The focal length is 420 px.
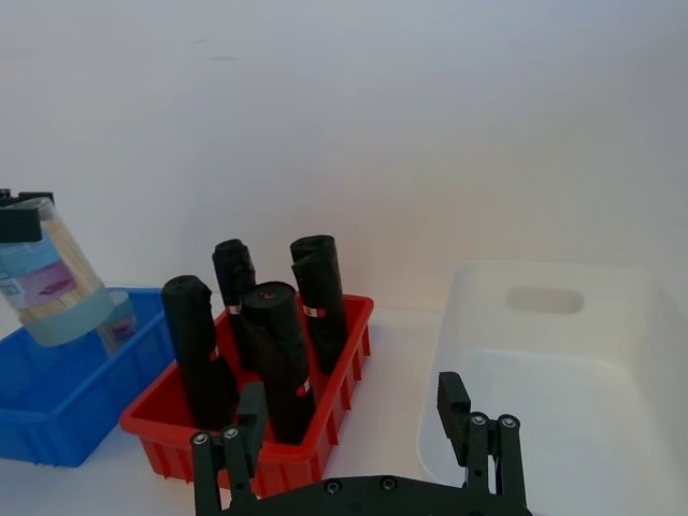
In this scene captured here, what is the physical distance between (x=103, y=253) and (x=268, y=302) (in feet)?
1.815

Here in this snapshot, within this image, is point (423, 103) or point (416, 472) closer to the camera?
point (416, 472)

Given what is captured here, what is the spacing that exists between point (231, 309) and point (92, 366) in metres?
0.240

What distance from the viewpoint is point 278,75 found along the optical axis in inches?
20.80

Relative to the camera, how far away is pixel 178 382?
1.379 feet

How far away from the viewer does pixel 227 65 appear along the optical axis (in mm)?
542

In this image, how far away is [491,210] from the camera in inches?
20.43

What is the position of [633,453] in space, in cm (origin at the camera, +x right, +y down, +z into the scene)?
(25.0, 16.7, 36.0)

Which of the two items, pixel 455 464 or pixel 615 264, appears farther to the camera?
pixel 615 264

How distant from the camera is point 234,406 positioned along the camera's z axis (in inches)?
17.44

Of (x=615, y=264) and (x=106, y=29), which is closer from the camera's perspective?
(x=615, y=264)

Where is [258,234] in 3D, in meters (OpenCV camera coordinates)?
(-0.125, -0.035, 0.637)

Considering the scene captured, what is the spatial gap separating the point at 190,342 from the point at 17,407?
286 mm

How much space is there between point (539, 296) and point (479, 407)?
0.456ft

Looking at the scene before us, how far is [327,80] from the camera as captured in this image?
513 millimetres

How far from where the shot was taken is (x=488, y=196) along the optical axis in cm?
51.3

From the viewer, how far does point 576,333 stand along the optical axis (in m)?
0.460

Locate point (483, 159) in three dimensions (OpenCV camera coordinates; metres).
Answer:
(0.166, -0.116, 0.497)

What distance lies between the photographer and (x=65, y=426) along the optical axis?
1.255 ft

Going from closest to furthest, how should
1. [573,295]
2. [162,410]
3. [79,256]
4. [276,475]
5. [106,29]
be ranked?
1. [79,256]
2. [276,475]
3. [162,410]
4. [573,295]
5. [106,29]

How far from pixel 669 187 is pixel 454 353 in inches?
11.51

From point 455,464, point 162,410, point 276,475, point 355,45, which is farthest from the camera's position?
point 355,45

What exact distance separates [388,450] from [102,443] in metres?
0.289
